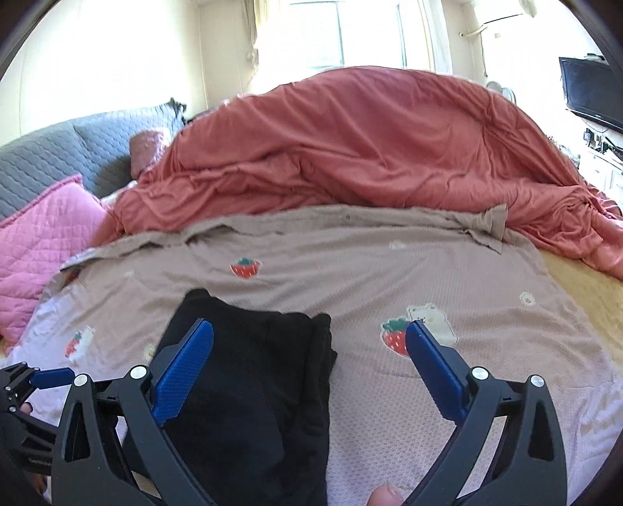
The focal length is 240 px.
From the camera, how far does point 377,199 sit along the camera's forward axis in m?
0.50

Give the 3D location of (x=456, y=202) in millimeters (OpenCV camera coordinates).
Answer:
(324, -119, 446)

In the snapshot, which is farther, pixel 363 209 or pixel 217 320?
pixel 363 209

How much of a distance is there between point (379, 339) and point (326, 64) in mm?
3356

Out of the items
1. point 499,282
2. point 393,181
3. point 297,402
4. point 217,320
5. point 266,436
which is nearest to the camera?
point 266,436

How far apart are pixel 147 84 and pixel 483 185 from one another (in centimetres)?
234.1

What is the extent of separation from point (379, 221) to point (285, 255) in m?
0.20

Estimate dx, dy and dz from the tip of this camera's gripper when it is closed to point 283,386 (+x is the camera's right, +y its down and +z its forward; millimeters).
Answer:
(-24, 80, 60)

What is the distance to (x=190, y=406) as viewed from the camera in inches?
6.08

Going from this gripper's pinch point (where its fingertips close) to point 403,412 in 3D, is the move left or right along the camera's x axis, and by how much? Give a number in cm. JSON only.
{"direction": "right", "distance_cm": 9.2}

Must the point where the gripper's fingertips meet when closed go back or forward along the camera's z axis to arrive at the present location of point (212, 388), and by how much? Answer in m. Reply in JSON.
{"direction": "forward", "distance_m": 0.042}

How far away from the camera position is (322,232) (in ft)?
1.56

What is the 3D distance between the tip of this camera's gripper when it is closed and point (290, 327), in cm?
11.9

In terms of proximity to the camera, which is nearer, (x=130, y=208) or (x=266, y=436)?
(x=266, y=436)

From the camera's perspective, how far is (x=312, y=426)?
0.16 metres

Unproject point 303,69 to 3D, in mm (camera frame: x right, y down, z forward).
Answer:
(-71, -2285, 2271)

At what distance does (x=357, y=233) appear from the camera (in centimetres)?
45.4

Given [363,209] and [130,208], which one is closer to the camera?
[363,209]

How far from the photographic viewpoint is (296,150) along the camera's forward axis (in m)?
0.53

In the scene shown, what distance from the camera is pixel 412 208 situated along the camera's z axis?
0.47m

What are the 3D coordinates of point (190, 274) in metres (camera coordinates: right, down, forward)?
(-0.226, 0.035, 0.413)

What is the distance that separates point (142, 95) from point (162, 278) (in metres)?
1.86

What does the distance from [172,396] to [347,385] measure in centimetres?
20.2

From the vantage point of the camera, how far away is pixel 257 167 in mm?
543

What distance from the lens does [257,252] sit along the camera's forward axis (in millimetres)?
464

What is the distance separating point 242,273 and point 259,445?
0.30 meters

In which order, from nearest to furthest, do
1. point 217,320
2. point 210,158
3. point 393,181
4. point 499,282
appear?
point 217,320
point 499,282
point 393,181
point 210,158
